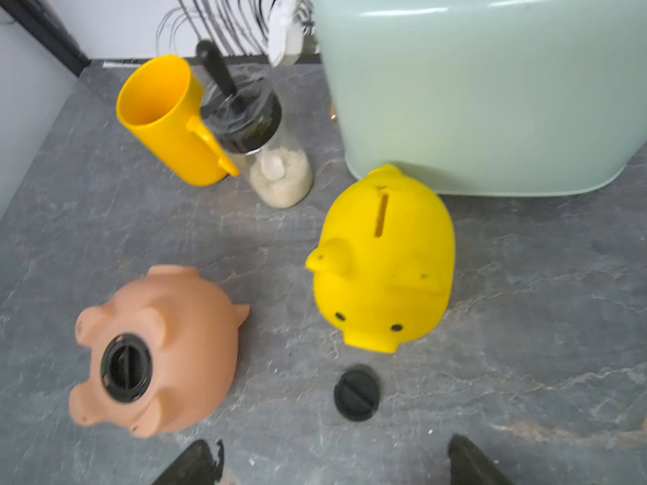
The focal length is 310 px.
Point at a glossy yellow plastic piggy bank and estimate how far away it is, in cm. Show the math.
Position in the image: (380, 263)
Opposite edges: (337, 198), (435, 326)
Span in the image = sqrt((435 - 337)**2 + (326 - 198)**2) = 161 px
True span ~ 10.1 cm
Distance = focal length * true span / span in the image = 310 * 10.1 / 161 = 19.4 cm
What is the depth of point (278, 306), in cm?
30.1
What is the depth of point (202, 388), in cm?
22.3
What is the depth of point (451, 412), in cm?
23.8
